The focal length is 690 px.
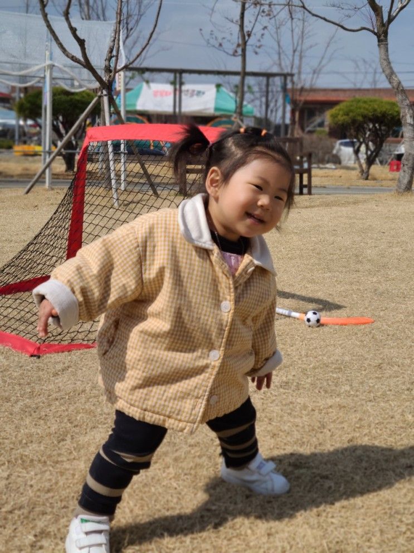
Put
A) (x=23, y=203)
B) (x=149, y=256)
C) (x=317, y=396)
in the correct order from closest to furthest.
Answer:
(x=149, y=256) < (x=317, y=396) < (x=23, y=203)

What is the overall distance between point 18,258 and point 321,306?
6.67 ft

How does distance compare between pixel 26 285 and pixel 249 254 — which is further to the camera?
pixel 26 285

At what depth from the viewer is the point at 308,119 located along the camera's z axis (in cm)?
3997

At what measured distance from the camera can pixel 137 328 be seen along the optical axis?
6.16ft

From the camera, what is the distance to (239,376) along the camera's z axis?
1951 millimetres

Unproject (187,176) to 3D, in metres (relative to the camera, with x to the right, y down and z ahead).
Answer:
(-0.07, -0.38, 2.59)

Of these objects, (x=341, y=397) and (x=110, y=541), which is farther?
(x=341, y=397)

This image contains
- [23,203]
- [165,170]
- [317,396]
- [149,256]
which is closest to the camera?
[149,256]

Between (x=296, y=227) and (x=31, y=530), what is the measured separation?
5.38 meters

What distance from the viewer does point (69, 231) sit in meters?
4.06

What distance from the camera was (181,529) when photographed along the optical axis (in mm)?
1987

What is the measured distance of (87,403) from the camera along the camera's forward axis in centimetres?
282

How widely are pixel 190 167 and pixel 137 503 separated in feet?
3.74

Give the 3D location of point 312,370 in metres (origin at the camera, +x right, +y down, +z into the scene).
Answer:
(0.49, 0.44, 3.23)

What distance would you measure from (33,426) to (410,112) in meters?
8.78

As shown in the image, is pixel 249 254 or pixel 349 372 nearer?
pixel 249 254

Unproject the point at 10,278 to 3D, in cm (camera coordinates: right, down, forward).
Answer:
(-130, 1, 457)

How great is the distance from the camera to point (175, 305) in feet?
6.08

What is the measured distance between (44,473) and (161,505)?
437mm

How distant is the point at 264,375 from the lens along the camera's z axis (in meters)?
2.15

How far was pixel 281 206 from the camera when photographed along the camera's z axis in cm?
192

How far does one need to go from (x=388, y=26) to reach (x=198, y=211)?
937 cm
